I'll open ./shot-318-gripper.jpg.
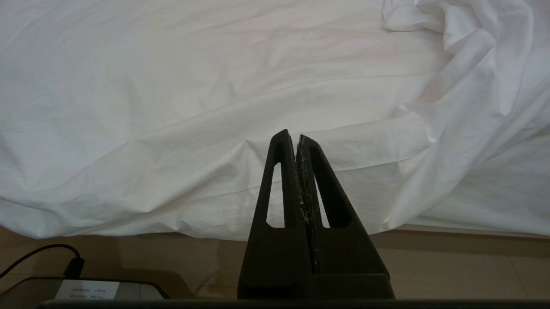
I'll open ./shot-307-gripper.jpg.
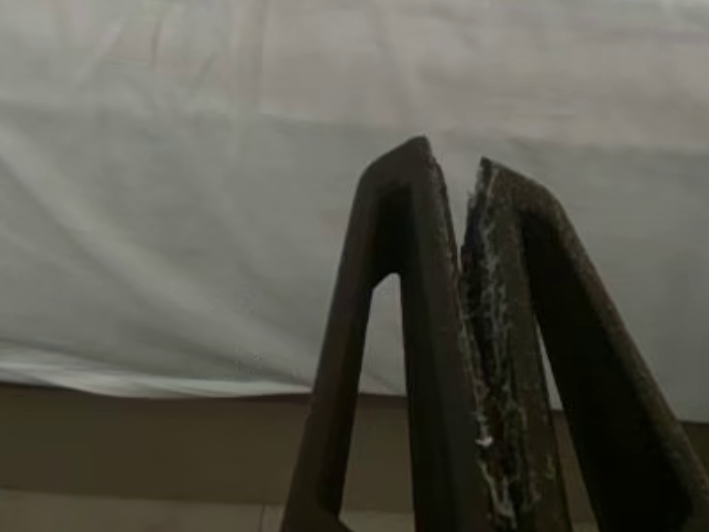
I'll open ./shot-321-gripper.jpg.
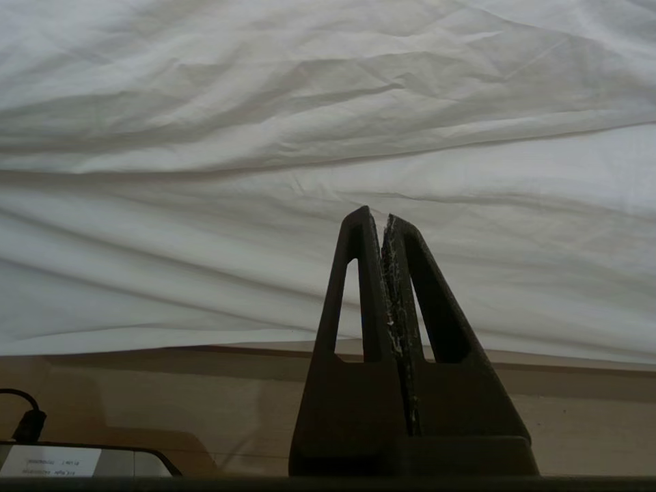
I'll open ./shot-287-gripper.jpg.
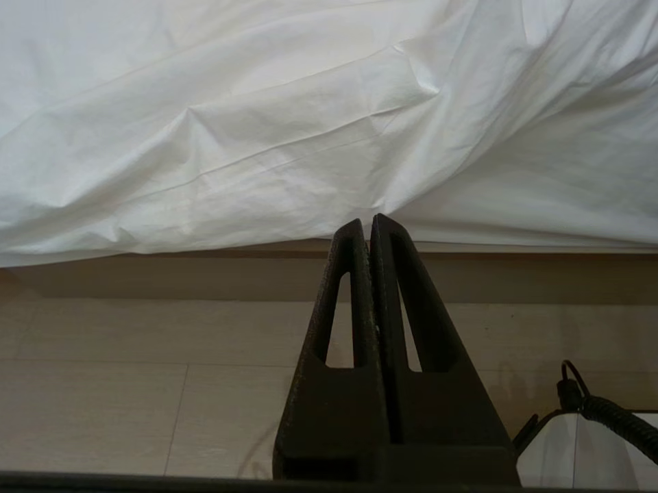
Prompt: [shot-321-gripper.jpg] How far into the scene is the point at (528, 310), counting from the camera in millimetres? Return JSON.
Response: {"estimate_mm": 405}

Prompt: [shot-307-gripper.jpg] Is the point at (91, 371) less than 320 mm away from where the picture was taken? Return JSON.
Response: {"estimate": false}

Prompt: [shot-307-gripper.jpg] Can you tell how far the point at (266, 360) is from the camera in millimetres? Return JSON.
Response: {"estimate_mm": 502}

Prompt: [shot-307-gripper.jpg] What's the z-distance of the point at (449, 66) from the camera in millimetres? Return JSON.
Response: {"estimate_mm": 381}

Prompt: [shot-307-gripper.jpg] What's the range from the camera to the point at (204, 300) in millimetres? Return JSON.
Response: {"estimate_mm": 470}

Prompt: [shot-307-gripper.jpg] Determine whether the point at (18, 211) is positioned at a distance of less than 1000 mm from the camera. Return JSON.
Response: {"estimate": true}

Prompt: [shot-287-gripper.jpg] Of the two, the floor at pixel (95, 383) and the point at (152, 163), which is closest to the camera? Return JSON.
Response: {"estimate": "point at (152, 163)"}

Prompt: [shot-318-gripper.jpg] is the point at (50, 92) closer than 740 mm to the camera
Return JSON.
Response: {"estimate": true}

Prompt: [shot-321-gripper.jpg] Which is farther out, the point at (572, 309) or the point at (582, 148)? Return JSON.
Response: {"estimate": "point at (572, 309)"}

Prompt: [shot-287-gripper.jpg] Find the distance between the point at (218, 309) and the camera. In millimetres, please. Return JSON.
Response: {"estimate_mm": 887}

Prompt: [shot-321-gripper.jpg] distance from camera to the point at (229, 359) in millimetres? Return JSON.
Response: {"estimate_mm": 848}

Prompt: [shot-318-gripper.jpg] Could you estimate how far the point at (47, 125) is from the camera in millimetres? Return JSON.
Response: {"estimate_mm": 308}

